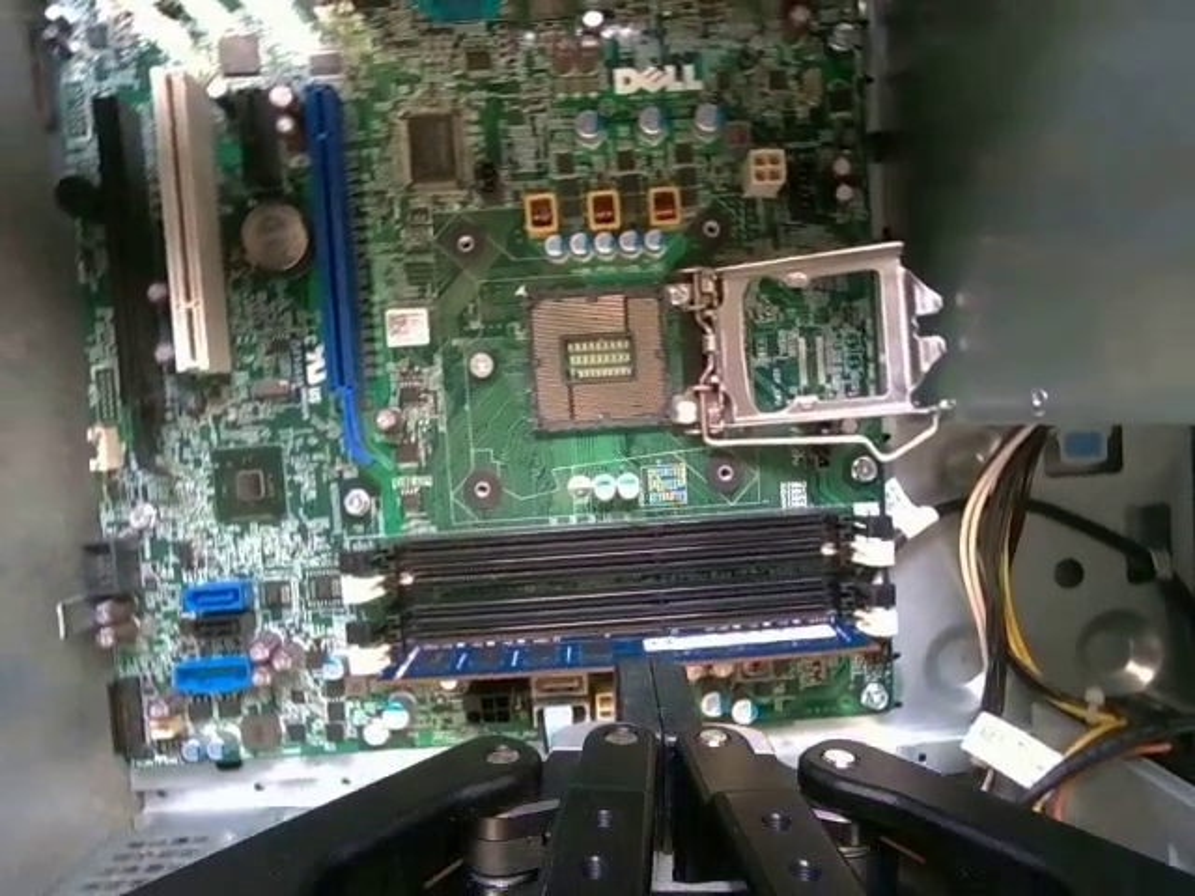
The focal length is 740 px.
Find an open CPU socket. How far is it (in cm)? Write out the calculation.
Pixel: (598, 357)
Edge pixels: (595, 291), (603, 428)
Apparent size = √((603 - 595)² + (428 - 291)²) = 137 px
Actual size ≈ 4.2 cm
Depth = focal length × actual size / apparent size = 740 × 4.2 / 137 = 22.7 cm
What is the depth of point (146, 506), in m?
0.225
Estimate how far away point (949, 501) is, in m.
0.234
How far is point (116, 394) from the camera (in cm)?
22.4
